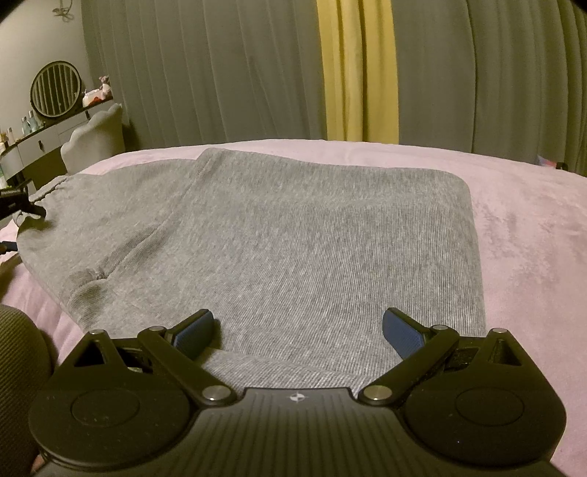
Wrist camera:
I need the depth offset of the grey chair seen at <94, 139> relative to the yellow panel seen at <360, 70>, please.
A: 44.3 cm
B: 25.5 cm
C: 8.4 cm
D: 14.7 cm

B

I need the depth offset of pixel <322, 102> relative to the pink bed cover seen at <532, 235>, please.
A: 359.4 cm
B: 179.9 cm
C: 90.0 cm

C

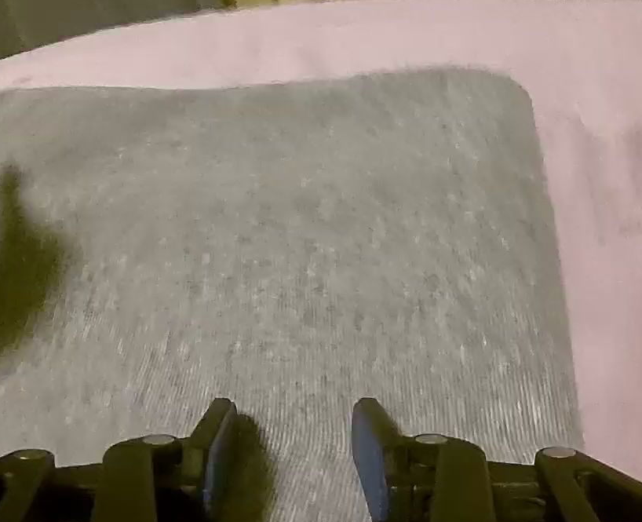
I need the depth offset of pixel <206, 51> relative to pixel <450, 286>, please.
A: 40.2 cm
B: 80.0 cm
C: 20.2 cm
D: 10.2 cm

C

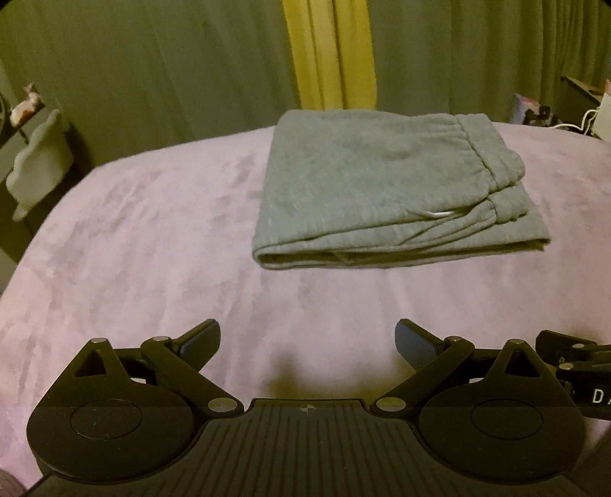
I need the depth offset of the pink bed cover seen at <153, 245> relative to pixel <360, 169>, please.
A: 0.6 cm
B: 4.9 cm
C: 1.3 cm
D: 2.5 cm

B

